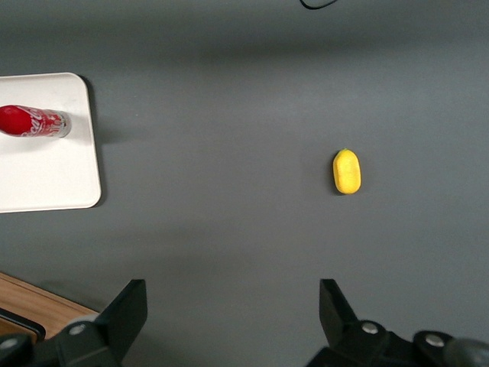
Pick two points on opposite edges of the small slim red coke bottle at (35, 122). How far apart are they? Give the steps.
Physical size: about 4.8 cm
Edges: (35, 108), (35, 136)
Apparent size = 136 - 108 = 28 px
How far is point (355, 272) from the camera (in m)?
0.62
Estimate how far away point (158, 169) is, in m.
0.59
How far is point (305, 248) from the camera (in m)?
0.62
